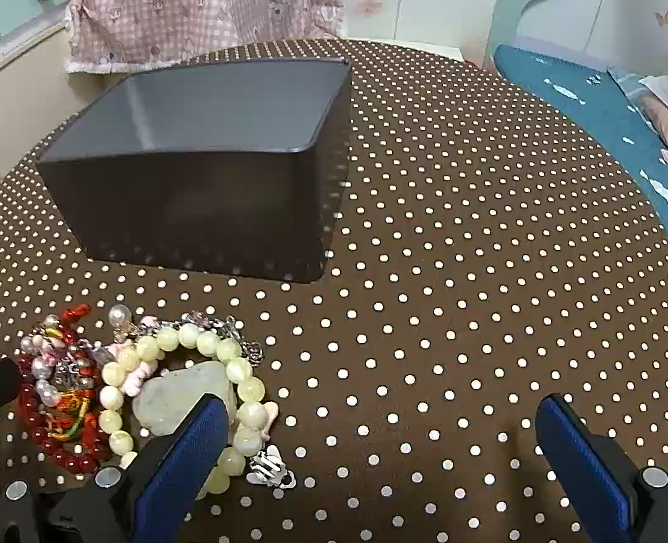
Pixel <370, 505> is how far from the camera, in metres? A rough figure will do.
0.11
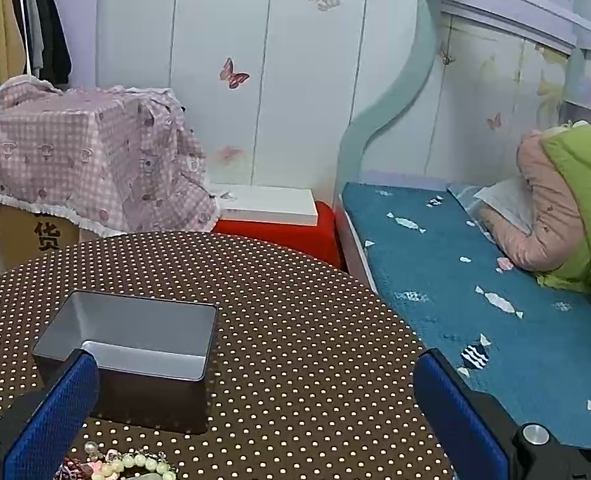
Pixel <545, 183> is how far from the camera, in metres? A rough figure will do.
1.15
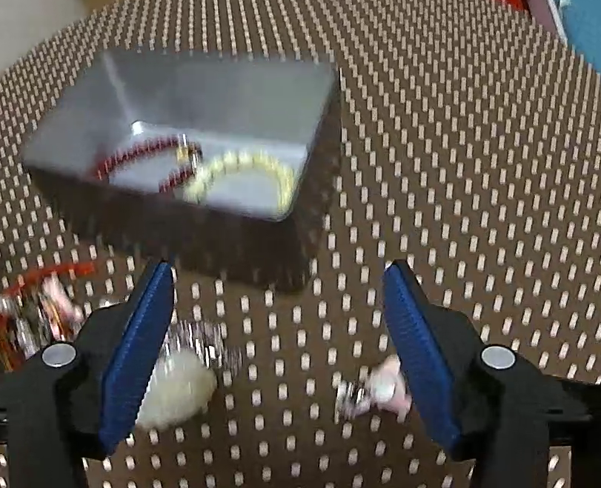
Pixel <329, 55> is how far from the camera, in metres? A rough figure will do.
0.32
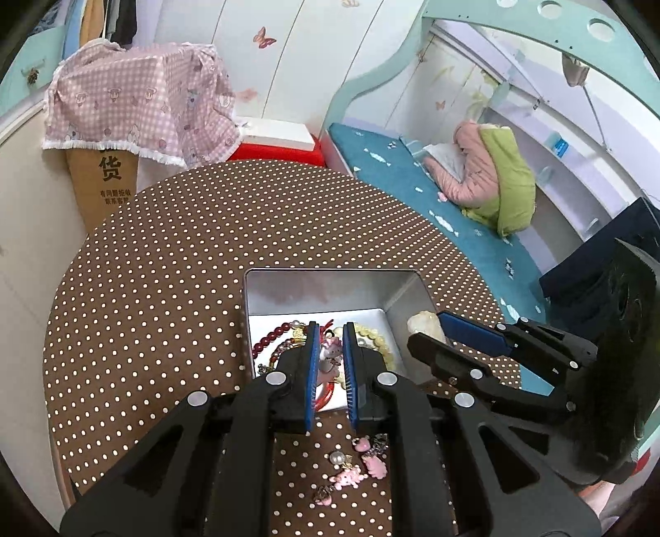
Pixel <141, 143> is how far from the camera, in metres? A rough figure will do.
0.55
